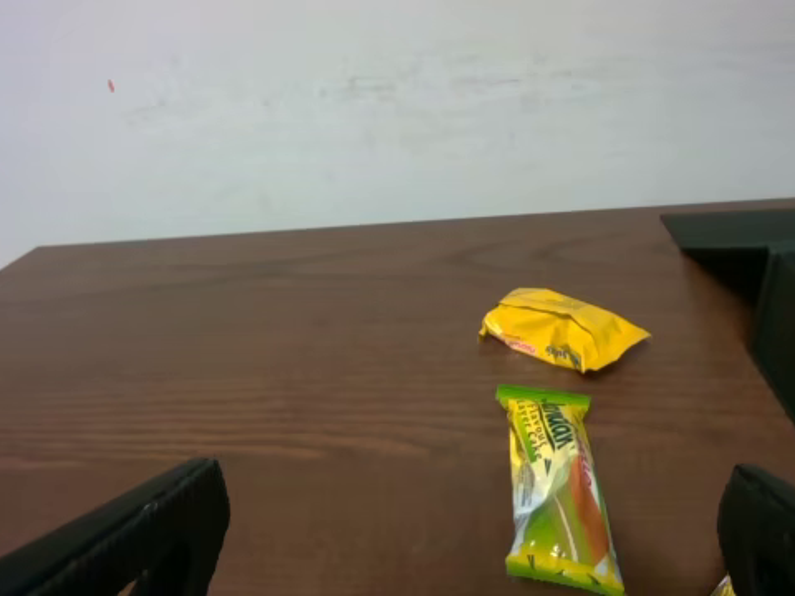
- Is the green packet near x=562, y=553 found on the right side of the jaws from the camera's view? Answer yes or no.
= Yes
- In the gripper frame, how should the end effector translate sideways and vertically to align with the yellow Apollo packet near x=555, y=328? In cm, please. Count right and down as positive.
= (6.0, 11.3)
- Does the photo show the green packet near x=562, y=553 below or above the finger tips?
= Below
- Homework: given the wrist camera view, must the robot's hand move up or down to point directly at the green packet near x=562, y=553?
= down
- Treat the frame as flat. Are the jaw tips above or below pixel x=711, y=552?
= Above
